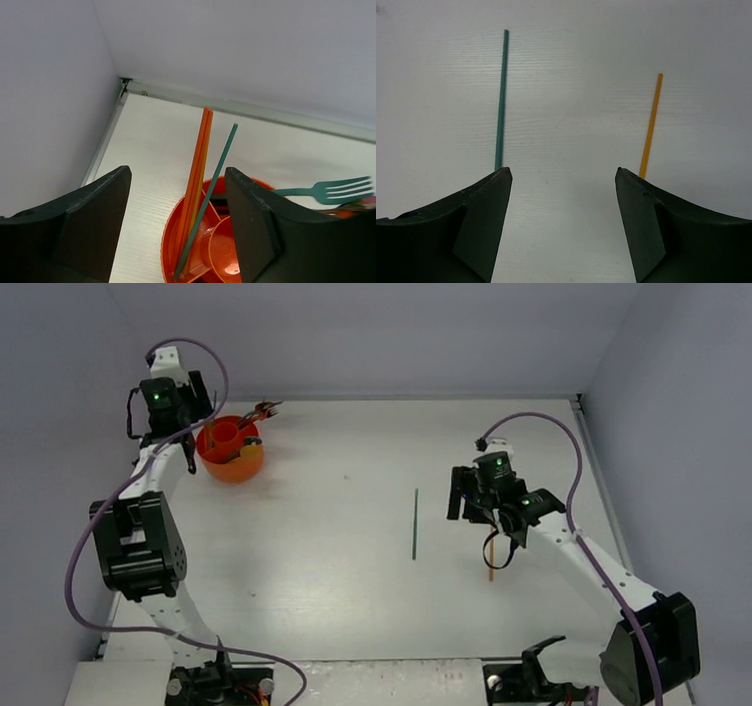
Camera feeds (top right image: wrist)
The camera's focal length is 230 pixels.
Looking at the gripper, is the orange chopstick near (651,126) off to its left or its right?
Right
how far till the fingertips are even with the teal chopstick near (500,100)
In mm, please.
136 millimeters
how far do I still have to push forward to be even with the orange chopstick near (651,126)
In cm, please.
10 centimeters
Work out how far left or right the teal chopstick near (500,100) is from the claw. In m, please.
Left 0.07 meters
